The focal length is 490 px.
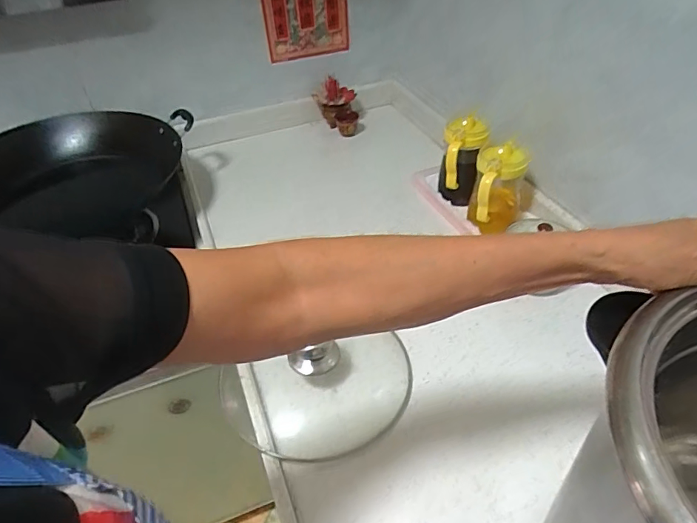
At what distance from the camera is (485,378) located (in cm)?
64.3

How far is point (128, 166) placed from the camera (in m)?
0.973

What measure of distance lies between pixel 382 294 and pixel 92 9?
3.224 ft

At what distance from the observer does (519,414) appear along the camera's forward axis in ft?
1.992

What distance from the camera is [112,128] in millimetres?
1044

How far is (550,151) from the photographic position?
33.05 inches

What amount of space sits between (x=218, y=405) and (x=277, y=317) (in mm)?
1042

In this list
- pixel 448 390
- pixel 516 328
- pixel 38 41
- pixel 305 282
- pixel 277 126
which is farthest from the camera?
pixel 277 126

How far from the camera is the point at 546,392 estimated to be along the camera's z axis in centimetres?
63.1

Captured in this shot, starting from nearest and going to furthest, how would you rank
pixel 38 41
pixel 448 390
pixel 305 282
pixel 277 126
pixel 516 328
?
1. pixel 305 282
2. pixel 448 390
3. pixel 516 328
4. pixel 38 41
5. pixel 277 126

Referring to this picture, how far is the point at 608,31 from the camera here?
65.3 centimetres

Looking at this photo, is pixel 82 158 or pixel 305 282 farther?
pixel 82 158

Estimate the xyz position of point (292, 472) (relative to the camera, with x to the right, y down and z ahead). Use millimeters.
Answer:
(-64, 243, 558)

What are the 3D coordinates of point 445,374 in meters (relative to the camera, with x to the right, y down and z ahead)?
(0.131, 0.152, 0.652)

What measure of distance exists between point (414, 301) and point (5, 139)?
3.731ft

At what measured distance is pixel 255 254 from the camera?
307 millimetres

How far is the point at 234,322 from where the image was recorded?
283mm

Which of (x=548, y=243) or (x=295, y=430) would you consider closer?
(x=548, y=243)

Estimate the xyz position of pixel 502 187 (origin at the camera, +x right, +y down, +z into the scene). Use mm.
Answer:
(276, -133, 867)

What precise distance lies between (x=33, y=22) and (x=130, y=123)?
252 millimetres

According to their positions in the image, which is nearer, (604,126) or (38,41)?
(604,126)

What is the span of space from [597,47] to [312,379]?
2.013ft

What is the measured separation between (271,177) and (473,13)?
2.013 feet
